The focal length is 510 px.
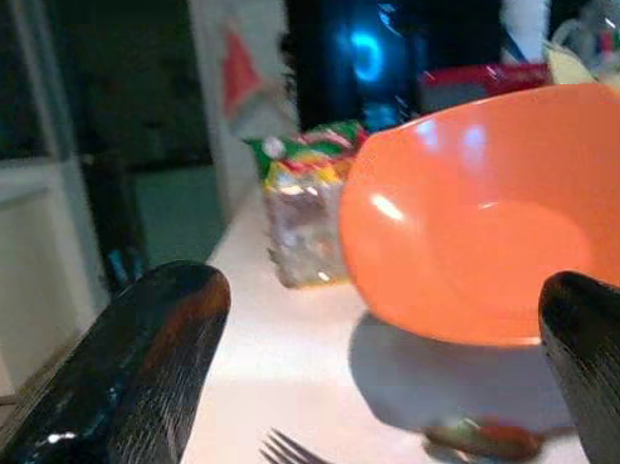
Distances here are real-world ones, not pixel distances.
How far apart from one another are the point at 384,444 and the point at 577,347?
22.7 centimetres

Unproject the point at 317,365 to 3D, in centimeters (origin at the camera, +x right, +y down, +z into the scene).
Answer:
(0.6, 10.3, 38.9)

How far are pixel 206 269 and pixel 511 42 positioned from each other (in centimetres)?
70.7

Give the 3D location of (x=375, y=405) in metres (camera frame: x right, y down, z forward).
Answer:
(0.043, 0.113, 0.326)

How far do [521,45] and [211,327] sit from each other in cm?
71.1

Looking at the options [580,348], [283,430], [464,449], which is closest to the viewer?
[580,348]

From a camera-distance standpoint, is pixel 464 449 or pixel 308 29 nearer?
pixel 464 449

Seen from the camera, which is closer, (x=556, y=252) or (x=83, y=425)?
(x=83, y=425)

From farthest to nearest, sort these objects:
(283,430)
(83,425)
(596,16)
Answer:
(596,16)
(283,430)
(83,425)

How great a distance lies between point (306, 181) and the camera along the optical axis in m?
0.545

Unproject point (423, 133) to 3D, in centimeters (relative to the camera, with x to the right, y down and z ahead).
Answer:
(7.9, -6.8, 35.1)

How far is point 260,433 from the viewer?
31.1cm

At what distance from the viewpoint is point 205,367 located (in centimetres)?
9.2

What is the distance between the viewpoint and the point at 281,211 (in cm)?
53.8

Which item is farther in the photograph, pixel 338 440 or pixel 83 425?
pixel 338 440

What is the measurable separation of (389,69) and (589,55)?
0.791 feet

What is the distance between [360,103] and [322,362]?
399mm

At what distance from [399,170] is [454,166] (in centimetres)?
3.9

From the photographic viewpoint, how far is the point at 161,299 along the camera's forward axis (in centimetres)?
7.9

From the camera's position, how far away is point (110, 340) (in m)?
0.069

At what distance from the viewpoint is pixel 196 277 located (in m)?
0.090

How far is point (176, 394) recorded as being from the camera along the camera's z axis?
77mm

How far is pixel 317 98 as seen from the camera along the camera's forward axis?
68.2cm
